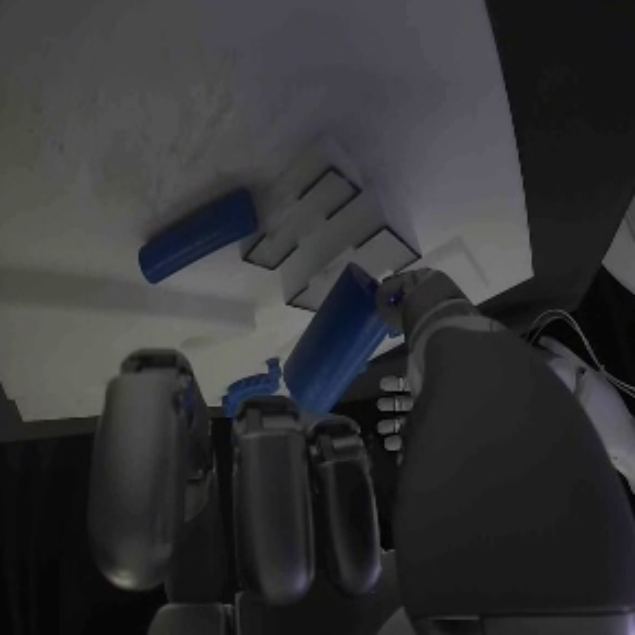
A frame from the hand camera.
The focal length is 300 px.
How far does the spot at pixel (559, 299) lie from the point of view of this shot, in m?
It's 0.395 meters away.
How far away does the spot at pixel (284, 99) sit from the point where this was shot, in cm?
It's 9.1 centimeters away.
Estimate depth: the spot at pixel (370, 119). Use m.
0.103 meters.
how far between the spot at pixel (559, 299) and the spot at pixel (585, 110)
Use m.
Around 0.414 meters.
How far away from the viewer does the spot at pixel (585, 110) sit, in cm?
Around 9.6 centimeters.
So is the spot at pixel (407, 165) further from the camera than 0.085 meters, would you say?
Yep
